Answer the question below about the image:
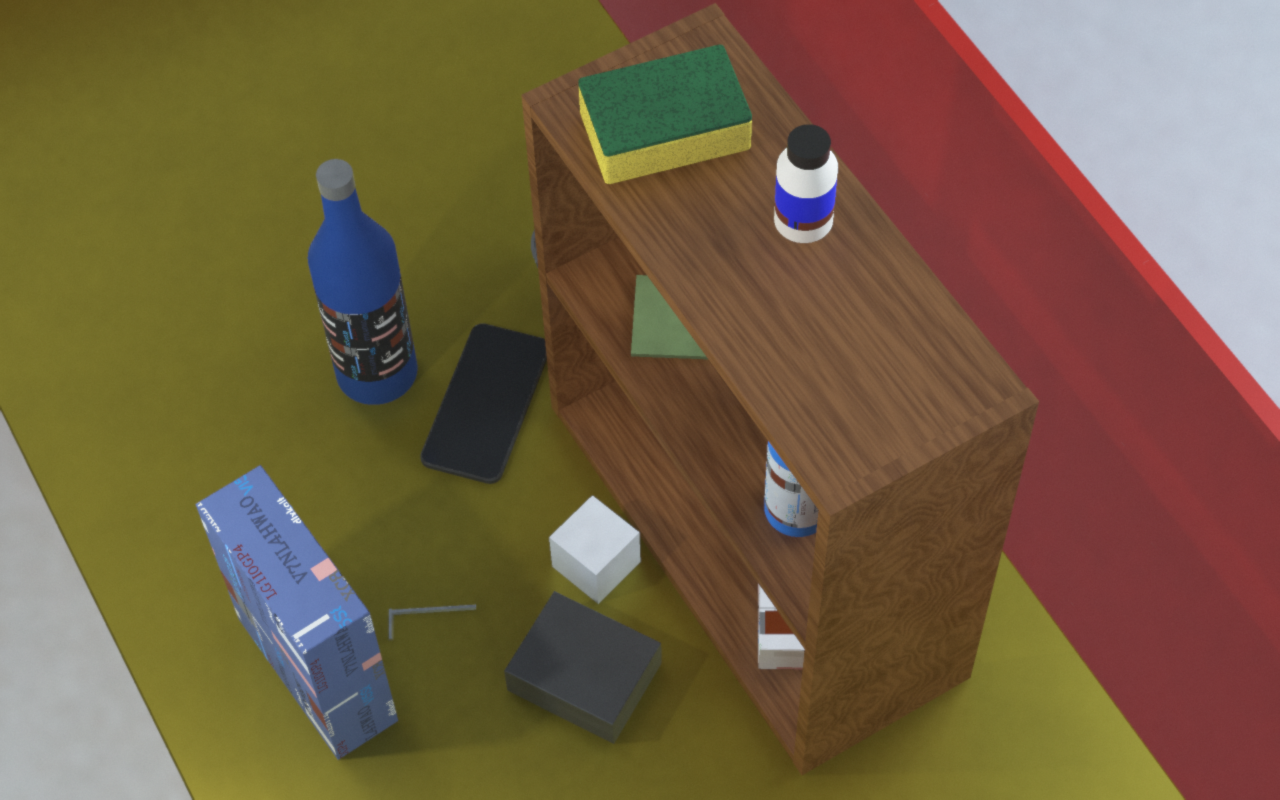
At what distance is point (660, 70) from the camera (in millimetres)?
1698

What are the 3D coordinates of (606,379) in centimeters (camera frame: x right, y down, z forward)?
(-3.1, -1.9, 211.2)

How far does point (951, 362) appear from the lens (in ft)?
5.278

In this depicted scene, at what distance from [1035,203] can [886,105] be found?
0.272 m

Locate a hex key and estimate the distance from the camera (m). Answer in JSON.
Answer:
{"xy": [422, 610], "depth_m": 2.015}

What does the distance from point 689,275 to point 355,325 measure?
46.3 cm

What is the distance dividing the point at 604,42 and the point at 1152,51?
1222 mm

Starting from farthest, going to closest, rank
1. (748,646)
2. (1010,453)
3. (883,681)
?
(748,646)
(883,681)
(1010,453)

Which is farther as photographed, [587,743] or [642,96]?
[587,743]

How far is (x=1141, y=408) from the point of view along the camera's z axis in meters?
2.186

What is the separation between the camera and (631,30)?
3049 millimetres

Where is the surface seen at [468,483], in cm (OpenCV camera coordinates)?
(-15.4, 7.5, 208.5)

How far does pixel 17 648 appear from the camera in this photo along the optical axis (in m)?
2.836

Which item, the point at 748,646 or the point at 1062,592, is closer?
the point at 748,646

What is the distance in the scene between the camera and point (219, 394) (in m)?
2.139

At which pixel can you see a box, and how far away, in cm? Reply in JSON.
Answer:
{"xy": [299, 611], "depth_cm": 178.8}

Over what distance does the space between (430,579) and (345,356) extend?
0.214 metres

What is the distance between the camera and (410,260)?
2214 millimetres

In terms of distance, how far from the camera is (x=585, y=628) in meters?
1.962
